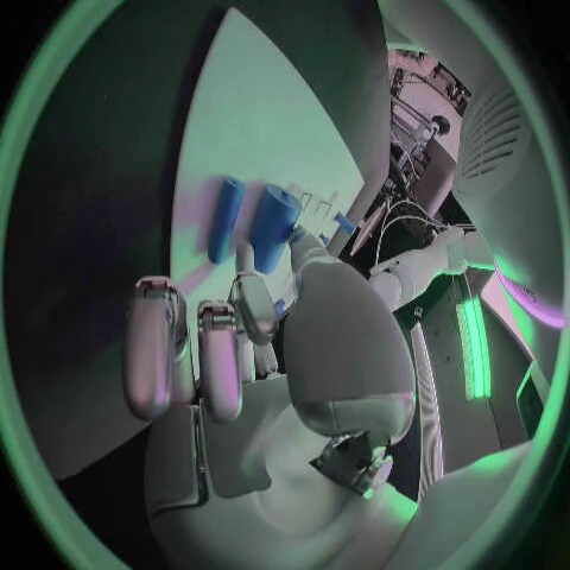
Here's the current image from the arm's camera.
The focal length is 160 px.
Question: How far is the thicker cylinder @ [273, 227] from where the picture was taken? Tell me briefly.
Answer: Looks like 12.3 cm.

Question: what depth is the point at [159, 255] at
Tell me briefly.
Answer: Roughly 8.9 cm.

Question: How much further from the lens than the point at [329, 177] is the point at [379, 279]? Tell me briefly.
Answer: Just about 18.5 cm.

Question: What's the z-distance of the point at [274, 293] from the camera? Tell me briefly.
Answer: I'd say 31.5 cm.

